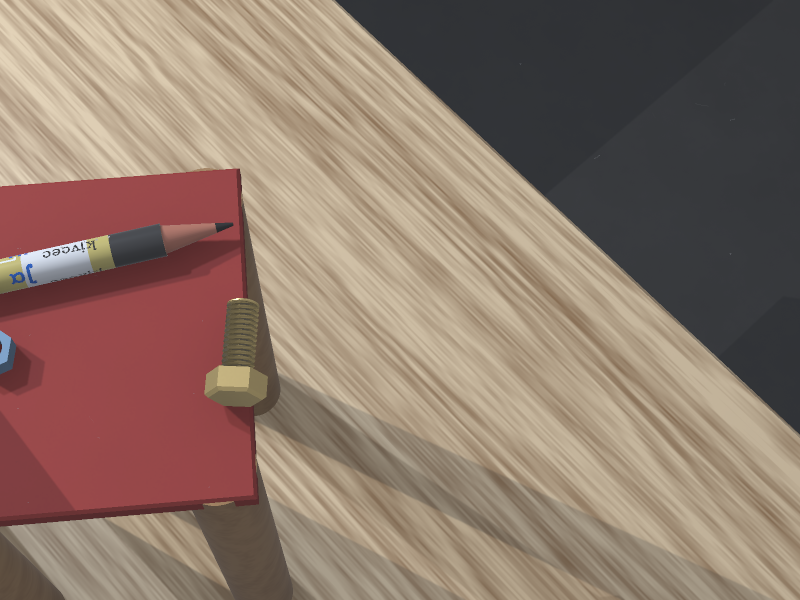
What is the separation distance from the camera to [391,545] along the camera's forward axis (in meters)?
0.595

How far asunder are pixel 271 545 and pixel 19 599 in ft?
0.329

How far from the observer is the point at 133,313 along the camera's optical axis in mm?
440

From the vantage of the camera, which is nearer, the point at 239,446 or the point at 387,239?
the point at 239,446

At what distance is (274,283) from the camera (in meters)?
0.640

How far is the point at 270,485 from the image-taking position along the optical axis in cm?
60.5

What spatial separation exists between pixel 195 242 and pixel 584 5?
1107 mm

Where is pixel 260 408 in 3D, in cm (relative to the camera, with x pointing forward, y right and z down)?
(60.9, -5.8, 4.5)

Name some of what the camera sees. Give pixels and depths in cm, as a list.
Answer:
- bolt (238, 359): 42.2 cm

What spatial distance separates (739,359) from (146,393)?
3.248 ft

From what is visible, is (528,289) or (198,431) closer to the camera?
(198,431)

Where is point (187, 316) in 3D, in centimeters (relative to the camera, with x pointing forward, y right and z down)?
(44.0, -6.4, 0.5)

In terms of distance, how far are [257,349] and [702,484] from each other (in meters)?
0.197

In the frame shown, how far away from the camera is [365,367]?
24.62 inches

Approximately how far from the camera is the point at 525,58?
146.4cm

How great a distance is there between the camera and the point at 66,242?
44.9 cm

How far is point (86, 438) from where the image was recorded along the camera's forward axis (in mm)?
425

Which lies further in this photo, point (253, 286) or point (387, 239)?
point (387, 239)
